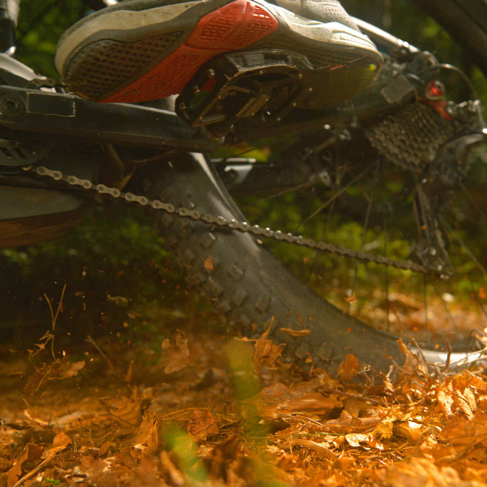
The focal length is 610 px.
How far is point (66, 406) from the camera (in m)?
0.59
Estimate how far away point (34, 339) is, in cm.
60.5
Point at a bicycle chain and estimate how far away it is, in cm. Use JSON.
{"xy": [229, 223], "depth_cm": 58.8}
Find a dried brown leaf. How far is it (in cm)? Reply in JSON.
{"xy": [313, 403], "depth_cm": 55.6}
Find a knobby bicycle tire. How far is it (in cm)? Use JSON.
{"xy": [257, 275], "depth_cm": 58.7}
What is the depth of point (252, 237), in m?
0.61
